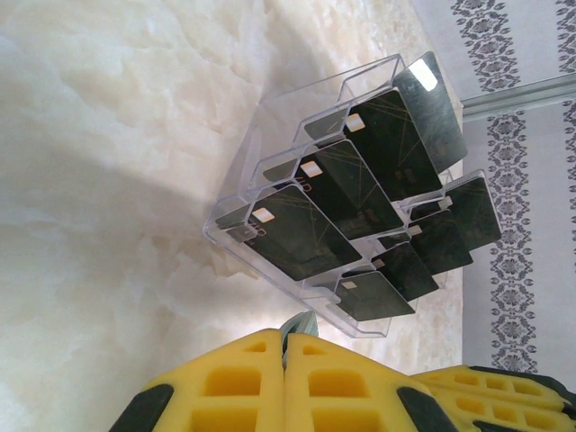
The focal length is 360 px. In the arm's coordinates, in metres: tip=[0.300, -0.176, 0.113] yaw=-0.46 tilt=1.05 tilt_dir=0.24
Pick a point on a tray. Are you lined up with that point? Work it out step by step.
Tray: at (241, 172)
Where the gripper would land if lowered straight down: (101, 315)
Offset right in the image ~ 0.068 m
Offset up in the image ~ 0.076 m
Image right, in the arm's axes = (cos(yaw), sin(yaw)) = (cos(-0.46), sin(-0.46)) = (0.896, -0.444)
Image up, in the arm's axes = (-sin(yaw), cos(yaw)) = (0.444, 0.896)
Move = offset right * image right + offset up * image up = 0.068 * (0.896, -0.444) + 0.076 * (0.444, 0.896) = (0.095, 0.038) m
New position = tip + move = (0.300, -0.176) + (0.095, 0.038) = (0.395, -0.138) m
Distance to move = sqrt(0.095**2 + 0.038**2) = 0.102 m
Lined up (within 0.02 m)? 0.102 >= 0.02, so no
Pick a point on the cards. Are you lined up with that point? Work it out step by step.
Cards: at (297, 229)
Where the gripper would land if lowered straight down: (101, 315)
Offset right in the image ~ 0.092 m
Offset up in the image ~ 0.043 m
Image right, in the arm's axes = (cos(yaw), sin(yaw)) = (cos(-0.46), sin(-0.46)) = (0.896, -0.444)
Image up, in the arm's axes = (-sin(yaw), cos(yaw)) = (0.444, 0.896)
Move = offset right * image right + offset up * image up = 0.092 * (0.896, -0.444) + 0.043 * (0.444, 0.896) = (0.102, -0.002) m
New position = tip + move = (0.300, -0.176) + (0.102, -0.002) = (0.402, -0.178) m
Distance to move = sqrt(0.102**2 + (-0.002)**2) = 0.102 m
Lined up (within 0.02 m)? 0.102 >= 0.02, so no
